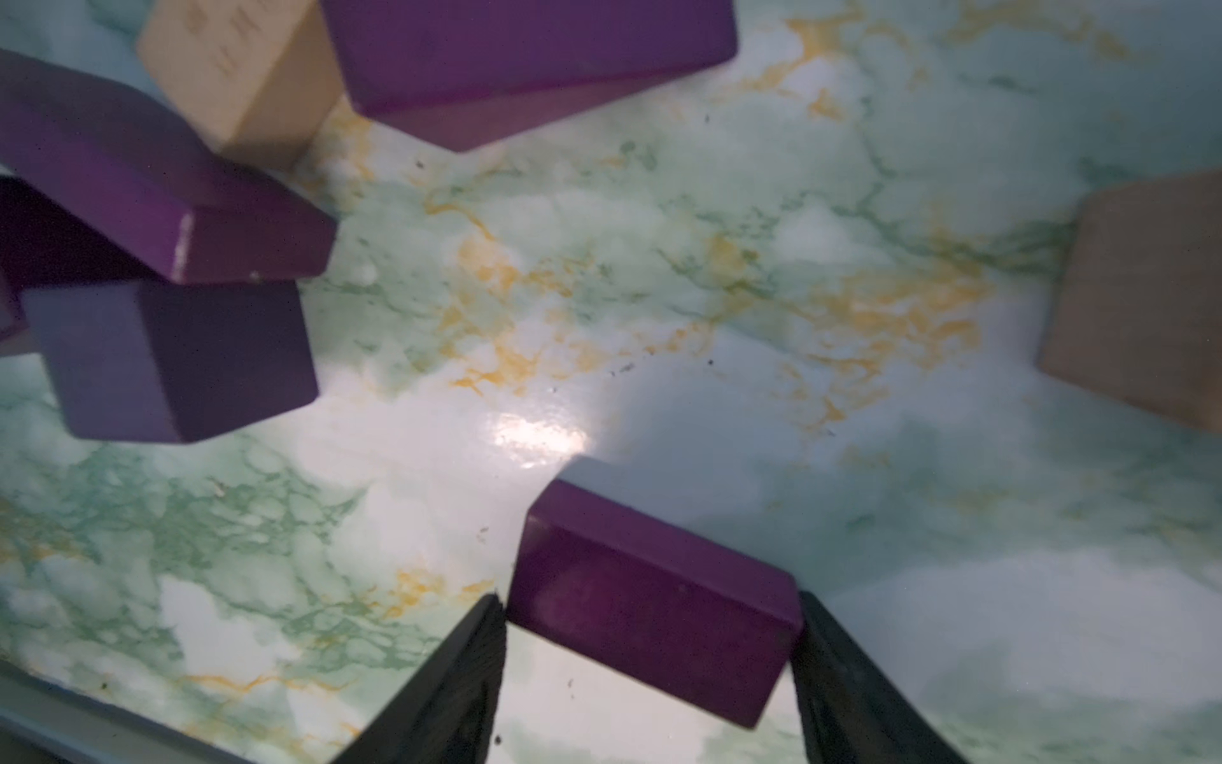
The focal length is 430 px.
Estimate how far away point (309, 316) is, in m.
0.106
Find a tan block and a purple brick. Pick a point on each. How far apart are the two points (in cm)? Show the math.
Tan block: pixel (1135, 332), depth: about 6.3 cm
Purple brick: pixel (634, 593), depth: about 8.8 cm
Difference across the image: about 8.8 cm
Depth difference = 8.8 - 6.3 = 2.5 cm
Distance = sqrt(difference across the image^2 + depth difference^2) = sqrt(8.8^2 + 2.5^2) = 9.1 cm
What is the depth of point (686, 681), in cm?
9.0
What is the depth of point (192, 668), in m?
0.144
